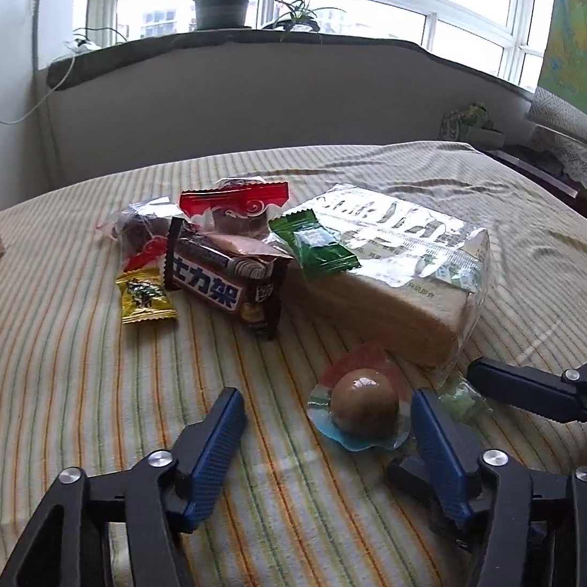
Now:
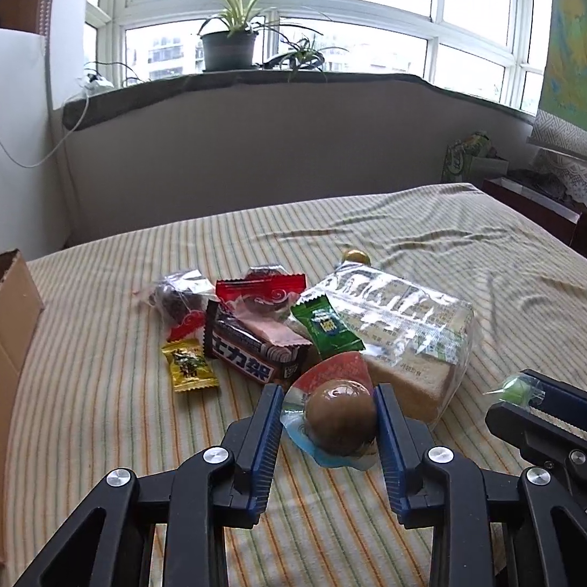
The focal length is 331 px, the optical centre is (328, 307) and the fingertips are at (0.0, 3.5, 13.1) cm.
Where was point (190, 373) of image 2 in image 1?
[143, 303]
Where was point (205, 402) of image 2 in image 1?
[158, 338]
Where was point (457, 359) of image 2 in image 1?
[476, 285]
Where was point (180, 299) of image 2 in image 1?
[142, 224]
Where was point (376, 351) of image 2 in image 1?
[375, 269]
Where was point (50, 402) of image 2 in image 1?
out of view
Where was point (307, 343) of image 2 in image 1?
[286, 256]
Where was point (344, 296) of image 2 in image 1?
[335, 213]
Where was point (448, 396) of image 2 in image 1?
[468, 328]
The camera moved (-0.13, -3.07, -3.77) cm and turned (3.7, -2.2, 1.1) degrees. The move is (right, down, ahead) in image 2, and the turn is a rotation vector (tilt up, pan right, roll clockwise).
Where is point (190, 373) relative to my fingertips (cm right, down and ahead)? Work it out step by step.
Same point in image 1: (143, 303)
Lens distortion: too large to triangulate
Depth by eye ≈ 18.5 cm
Right of the camera ≈ -8.3 cm
Down from the camera ≈ 4.0 cm
Offset = (right, down, depth) - fingertips = (-8.3, 4.0, 18.5) - (0.0, 3.5, 13.1) = (-8.3, 0.5, 5.4) cm
Between the fingers? no
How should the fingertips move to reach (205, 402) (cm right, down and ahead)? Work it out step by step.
Same point in image 1: (158, 338)
Lens distortion: too large to triangulate
Depth by eye ≈ 17.6 cm
Right of the camera ≈ -7.1 cm
Down from the camera ≈ 5.5 cm
Offset = (right, down, depth) - fingertips = (-7.1, 5.5, 17.6) - (0.0, 3.5, 13.1) = (-7.1, 2.0, 4.5) cm
Between the fingers? no
